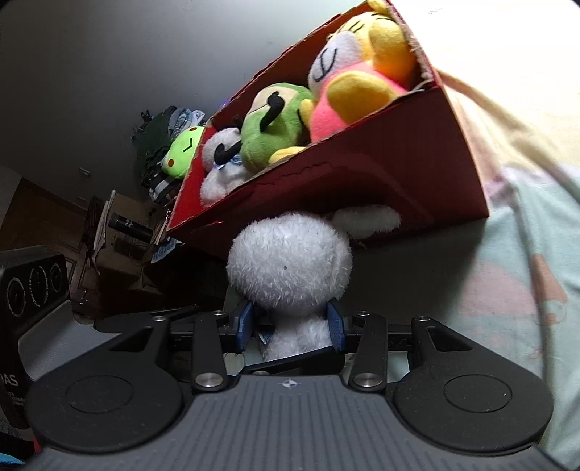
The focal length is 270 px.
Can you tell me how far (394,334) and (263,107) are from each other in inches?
9.27

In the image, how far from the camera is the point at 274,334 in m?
0.12

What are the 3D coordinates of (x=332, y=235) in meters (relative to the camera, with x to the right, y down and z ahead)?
(0.021, 0.000, 0.138)

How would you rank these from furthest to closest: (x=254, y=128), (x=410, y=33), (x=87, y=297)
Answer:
(x=87, y=297)
(x=254, y=128)
(x=410, y=33)

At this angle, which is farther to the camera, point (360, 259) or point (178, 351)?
point (360, 259)

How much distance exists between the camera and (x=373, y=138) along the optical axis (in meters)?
0.12

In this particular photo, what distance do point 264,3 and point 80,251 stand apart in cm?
246.3

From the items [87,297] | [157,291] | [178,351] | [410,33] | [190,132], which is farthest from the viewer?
[87,297]

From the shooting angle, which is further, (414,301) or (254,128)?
(254,128)

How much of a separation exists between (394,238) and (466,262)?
6.9 centimetres

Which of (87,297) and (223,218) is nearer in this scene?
(223,218)

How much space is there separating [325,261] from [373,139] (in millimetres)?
64

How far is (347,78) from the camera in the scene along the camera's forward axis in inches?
4.51

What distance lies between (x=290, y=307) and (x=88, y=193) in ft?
7.34

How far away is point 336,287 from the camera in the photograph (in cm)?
13.2

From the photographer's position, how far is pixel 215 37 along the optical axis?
588 millimetres

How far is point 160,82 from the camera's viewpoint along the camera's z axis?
0.75 metres

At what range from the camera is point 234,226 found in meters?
0.22

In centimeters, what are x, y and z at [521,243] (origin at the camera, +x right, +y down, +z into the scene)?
(16.5, 0.5, 14.2)

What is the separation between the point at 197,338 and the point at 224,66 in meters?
0.83

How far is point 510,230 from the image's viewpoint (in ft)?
0.50

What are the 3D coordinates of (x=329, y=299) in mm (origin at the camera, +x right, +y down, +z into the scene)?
(19, 30, 129)

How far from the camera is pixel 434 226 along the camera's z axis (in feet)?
0.62
